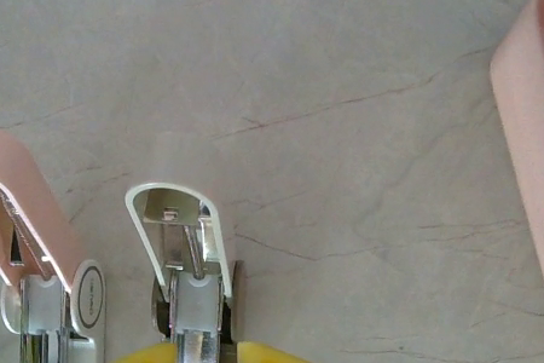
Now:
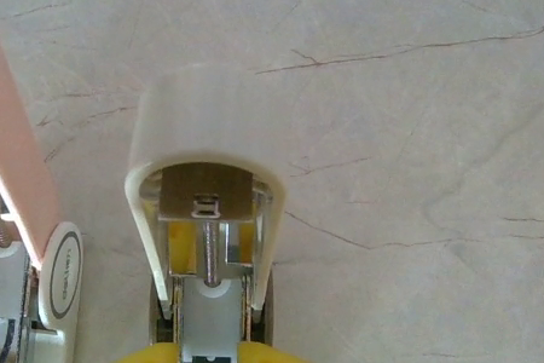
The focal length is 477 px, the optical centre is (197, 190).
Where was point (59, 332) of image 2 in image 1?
[90, 339]
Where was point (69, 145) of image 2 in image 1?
[89, 205]
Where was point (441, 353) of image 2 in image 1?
[380, 337]
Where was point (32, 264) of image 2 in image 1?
[65, 290]
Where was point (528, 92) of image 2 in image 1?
[425, 128]
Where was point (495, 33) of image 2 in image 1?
[393, 86]
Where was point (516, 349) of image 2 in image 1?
[440, 329]
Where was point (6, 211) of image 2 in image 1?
[45, 254]
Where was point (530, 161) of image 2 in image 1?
[433, 180]
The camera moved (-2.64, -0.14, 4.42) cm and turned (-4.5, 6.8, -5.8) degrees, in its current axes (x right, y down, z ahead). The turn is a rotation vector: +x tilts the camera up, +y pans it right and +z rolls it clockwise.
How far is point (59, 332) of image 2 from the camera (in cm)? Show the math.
Match in image 1: (90, 339)
Lens distortion: small
With the camera's turn undone = (90, 339) rotated by (4.5, -6.8, 5.8) degrees = (18, 289)
Parallax in y = 289 - 332 = -43 px
Pixels from centre = 289 - 190 = 99 px
Depth = (focal length * move down - pixels from centre * move ahead) / parallax = (477 * (-0.14) - 99 * 4.42) / (-43) = (-66.78 - 437.58) / (-43) = -504.36 / (-43) = 11.7 cm
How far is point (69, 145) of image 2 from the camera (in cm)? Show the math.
Match in image 1: (89, 205)
Lens distortion: small
With the camera's turn undone = (89, 205) rotated by (4.5, -6.8, 5.8) degrees = (28, 153)
Parallax in x = 28 - 69 = -41 px
Pixels from centre = 28 - 197 = -169 px
Depth = (focal length * move right - pixels from centre * move ahead) / parallax = (477 * (-2.64) - (-169) * 4.42) / (-41) = (-1259.28 - (-746.98)) / (-41) = -512.3 / (-41) = 12.5 cm
